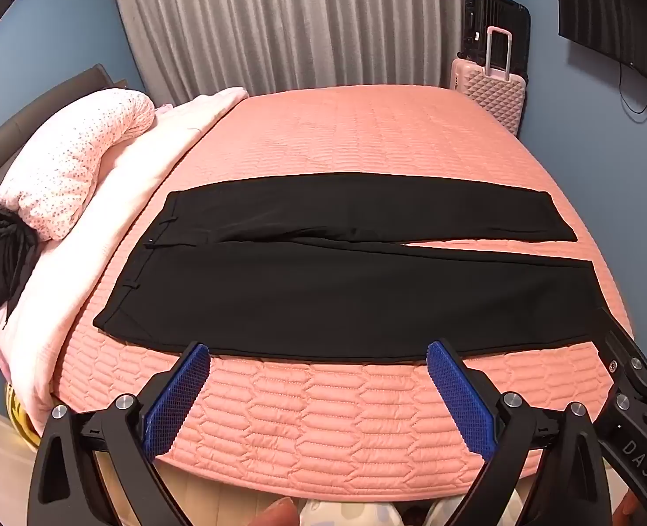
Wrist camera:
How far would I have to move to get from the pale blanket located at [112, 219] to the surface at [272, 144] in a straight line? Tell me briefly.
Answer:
Close to 45.7cm.
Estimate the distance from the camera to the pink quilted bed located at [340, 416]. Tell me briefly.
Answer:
Roughly 25.0cm from the viewpoint.
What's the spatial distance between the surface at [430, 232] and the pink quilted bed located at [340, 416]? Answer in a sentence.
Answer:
I get 29.4cm.
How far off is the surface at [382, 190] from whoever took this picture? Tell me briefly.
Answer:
46.9cm, roughly.
